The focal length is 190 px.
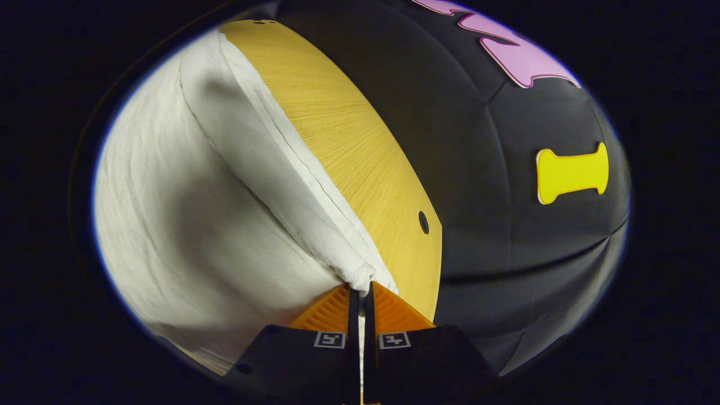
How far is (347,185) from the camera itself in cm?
19.1

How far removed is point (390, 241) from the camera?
0.763 ft

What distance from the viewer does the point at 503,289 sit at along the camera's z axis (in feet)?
1.28

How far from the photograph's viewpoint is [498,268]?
0.42m

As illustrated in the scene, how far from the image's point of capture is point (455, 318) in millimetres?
397

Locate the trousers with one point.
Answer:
(186,214)

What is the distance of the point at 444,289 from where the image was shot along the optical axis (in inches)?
18.98

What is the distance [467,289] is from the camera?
0.45 metres
